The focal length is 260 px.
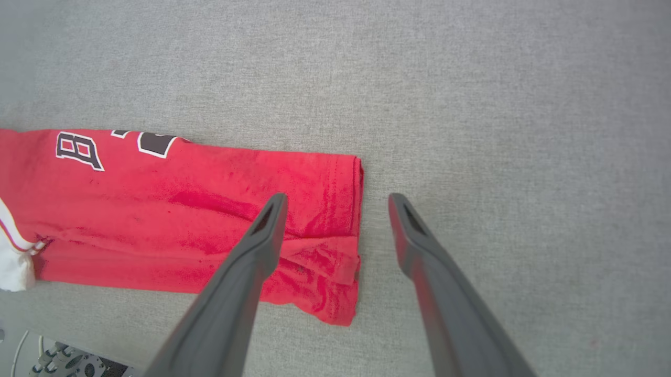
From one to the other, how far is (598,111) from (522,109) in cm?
5.2

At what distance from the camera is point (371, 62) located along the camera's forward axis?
8.04 inches

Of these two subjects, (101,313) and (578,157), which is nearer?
(578,157)

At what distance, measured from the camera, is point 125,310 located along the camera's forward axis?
0.218 meters

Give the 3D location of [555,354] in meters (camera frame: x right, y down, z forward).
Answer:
(0.145, 0.110, 0.159)

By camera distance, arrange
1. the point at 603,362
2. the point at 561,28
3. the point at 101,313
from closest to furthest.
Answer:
the point at 603,362, the point at 561,28, the point at 101,313

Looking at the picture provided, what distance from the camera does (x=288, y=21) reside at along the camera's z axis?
22.7 cm

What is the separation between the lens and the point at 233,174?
18.9 cm

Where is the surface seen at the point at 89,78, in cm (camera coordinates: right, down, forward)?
(-25.5, -11.2, 25.7)

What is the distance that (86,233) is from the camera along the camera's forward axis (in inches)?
8.48

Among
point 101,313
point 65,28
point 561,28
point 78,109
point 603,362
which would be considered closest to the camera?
point 603,362

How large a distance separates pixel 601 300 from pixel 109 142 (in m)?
0.389

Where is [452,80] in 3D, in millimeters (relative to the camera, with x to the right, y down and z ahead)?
(89, -79, 191)

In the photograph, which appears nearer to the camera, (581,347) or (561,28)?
(581,347)

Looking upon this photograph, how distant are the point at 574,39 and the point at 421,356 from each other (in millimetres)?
258

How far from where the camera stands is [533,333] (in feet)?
0.532

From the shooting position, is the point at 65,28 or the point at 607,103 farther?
the point at 65,28

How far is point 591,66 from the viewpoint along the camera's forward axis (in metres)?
0.178

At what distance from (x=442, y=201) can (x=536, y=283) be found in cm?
8.0

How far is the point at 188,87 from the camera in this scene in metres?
0.229

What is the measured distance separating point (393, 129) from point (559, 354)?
187 millimetres

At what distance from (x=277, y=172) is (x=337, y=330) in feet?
0.400

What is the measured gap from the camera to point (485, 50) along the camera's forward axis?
19.2 centimetres
